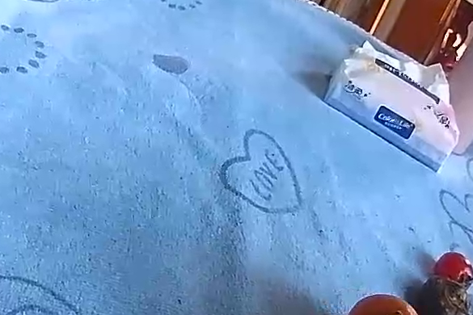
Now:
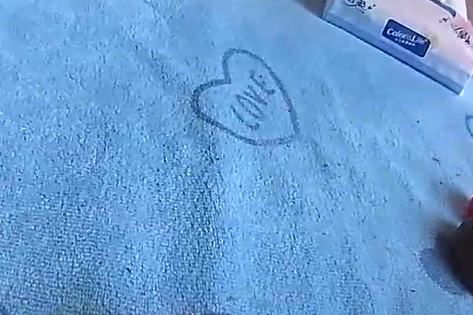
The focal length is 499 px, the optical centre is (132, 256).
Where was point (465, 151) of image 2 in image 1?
[437, 221]
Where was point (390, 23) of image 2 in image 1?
[381, 109]
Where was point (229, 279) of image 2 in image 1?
[249, 313]
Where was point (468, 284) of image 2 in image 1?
out of view
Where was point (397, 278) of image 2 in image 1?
out of view
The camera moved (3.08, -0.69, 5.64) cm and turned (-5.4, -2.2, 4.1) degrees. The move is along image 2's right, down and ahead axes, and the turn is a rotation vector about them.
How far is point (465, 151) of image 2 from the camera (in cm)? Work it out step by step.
Same point in image 1: (437, 221)
Lens distortion: too large to triangulate
Depth by eye ≈ 26.5 cm
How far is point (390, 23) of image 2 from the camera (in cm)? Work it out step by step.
Same point in image 1: (381, 109)
Lens distortion: too large to triangulate
Depth by eye ≈ 30.1 cm
